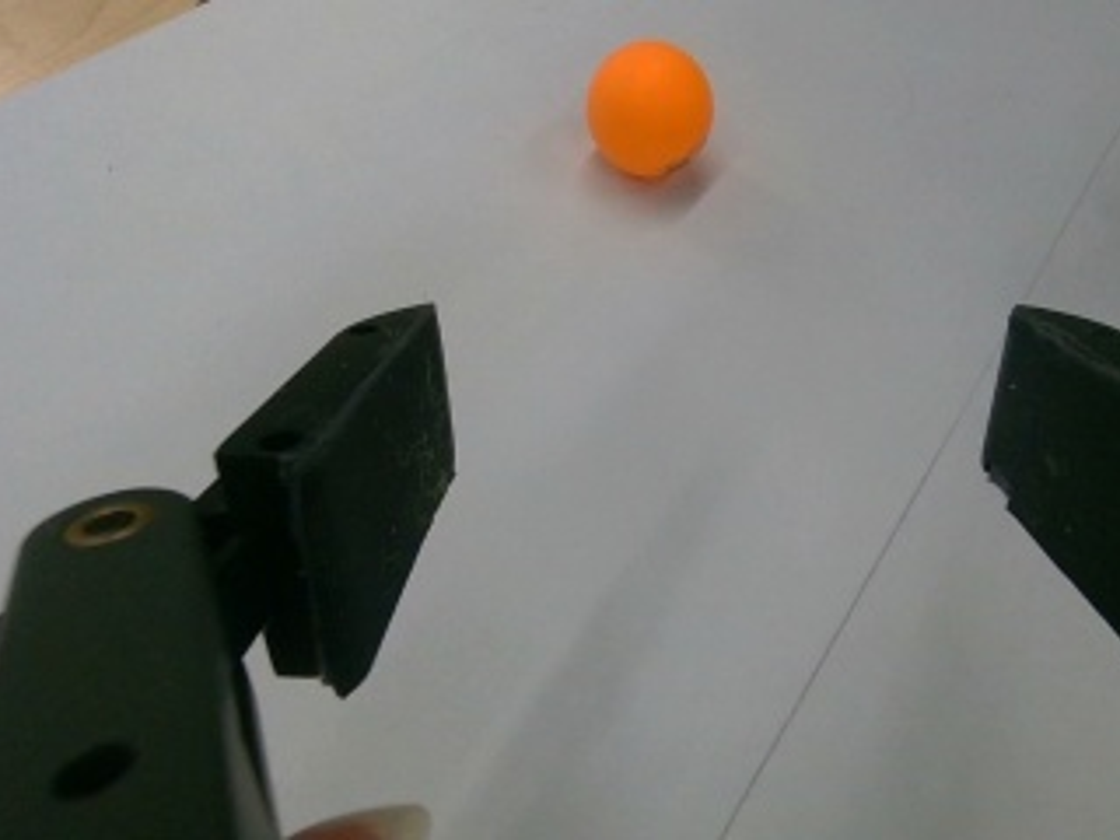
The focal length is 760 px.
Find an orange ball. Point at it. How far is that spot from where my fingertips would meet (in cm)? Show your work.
Where the fingertips would meet: at (704, 387), depth ≈ 10.8 cm
Orange ball: at (649, 110), depth ≈ 22.7 cm
Forward = object depth − fingertip depth = 22.7 − 10.8 = 11.9 cm
Right of the fingertips ≈ -1.1 cm
Down from the fingertips ≈ -8.8 cm
Total distance = √(forward² + right² + down²) = √(11.9² + (-1.1)² + (-8.8)²) = 14.8 cm
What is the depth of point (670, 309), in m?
0.225
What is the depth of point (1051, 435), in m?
0.097
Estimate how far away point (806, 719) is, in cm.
16.9
